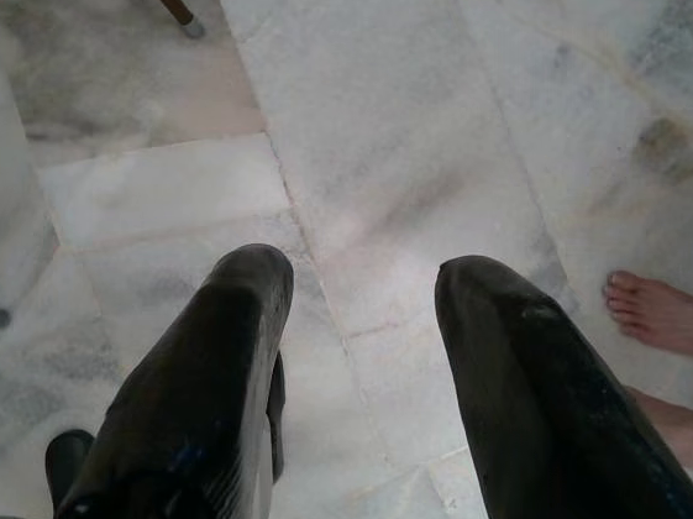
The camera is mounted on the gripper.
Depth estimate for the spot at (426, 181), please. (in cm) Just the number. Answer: 70.3
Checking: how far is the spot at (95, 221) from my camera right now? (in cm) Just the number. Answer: 66.3
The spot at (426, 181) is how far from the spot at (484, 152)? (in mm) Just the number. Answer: 95
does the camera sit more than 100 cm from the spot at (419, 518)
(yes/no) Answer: no
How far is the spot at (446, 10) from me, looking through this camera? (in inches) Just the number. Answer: 28.4
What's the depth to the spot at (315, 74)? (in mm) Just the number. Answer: 699
